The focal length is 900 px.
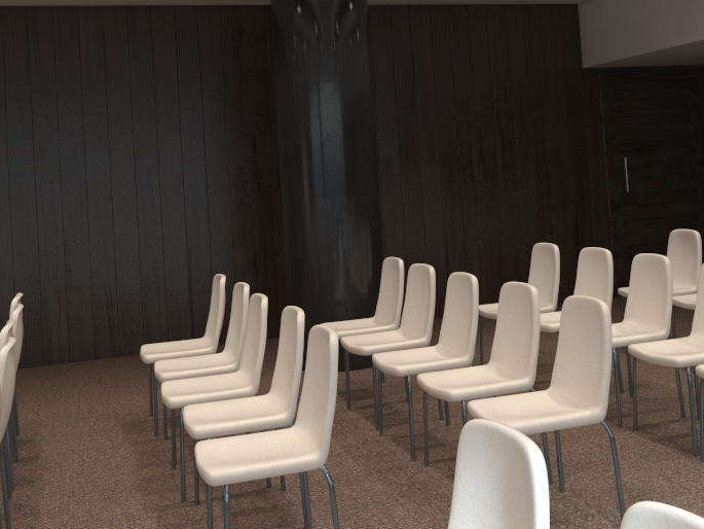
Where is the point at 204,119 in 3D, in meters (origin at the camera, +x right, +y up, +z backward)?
(-1.38, 1.34, -8.28)

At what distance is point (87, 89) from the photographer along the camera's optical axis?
7.94 metres

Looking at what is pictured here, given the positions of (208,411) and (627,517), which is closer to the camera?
(627,517)

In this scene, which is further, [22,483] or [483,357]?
[483,357]

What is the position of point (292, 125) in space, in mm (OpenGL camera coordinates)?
(-464, 1080, -6932)

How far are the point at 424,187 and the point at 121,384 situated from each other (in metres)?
3.55

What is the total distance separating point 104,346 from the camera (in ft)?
26.8

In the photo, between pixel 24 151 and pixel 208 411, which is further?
pixel 24 151

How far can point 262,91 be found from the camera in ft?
27.6

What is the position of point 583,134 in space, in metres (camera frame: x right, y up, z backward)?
(2.47, 1.38, -9.52)

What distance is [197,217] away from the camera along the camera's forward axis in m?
8.34

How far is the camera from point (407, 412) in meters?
5.78

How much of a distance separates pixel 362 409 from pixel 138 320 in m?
3.09

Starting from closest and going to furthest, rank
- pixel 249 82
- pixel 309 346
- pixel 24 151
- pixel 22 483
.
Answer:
1. pixel 309 346
2. pixel 22 483
3. pixel 24 151
4. pixel 249 82

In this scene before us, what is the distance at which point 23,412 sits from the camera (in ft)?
21.1

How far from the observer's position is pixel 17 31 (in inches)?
304

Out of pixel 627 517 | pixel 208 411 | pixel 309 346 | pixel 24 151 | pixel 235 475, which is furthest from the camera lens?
pixel 24 151

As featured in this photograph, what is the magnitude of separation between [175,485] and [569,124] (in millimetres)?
6274

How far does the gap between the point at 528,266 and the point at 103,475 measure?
5582mm

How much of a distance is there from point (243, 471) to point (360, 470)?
1.48 m

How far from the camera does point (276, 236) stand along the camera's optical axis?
28.1 ft

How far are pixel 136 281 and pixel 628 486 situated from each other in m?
5.14

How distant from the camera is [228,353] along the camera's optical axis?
5.46 meters
